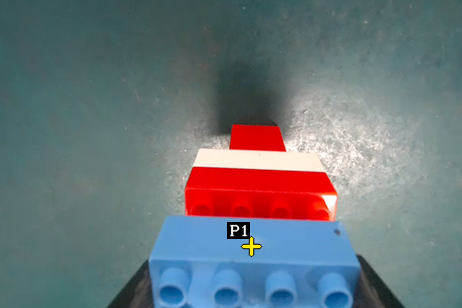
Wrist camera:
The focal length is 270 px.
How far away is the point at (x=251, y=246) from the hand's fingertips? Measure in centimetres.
2.5
